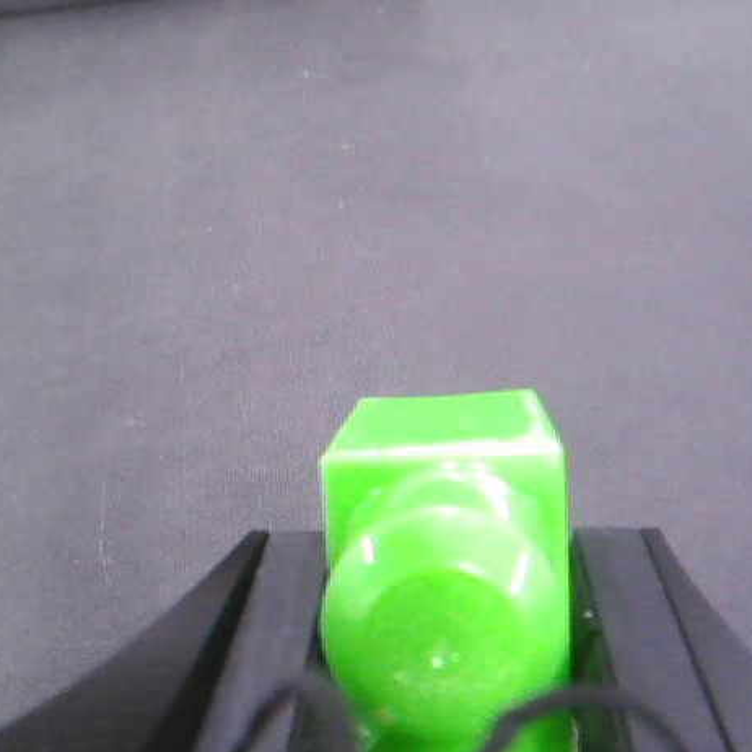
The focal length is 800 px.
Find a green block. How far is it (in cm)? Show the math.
Location: (445, 472)
Endpoints: (326, 585), (570, 585)
Span in pixels = 570 − 326 = 244 px
True span ≈ 2.9 cm
Distance from the camera = focal length × true span / span in pixels = 800 × 2.9 / 244 = 9.5 cm
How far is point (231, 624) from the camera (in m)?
0.097
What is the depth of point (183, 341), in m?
0.565
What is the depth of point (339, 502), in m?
0.106
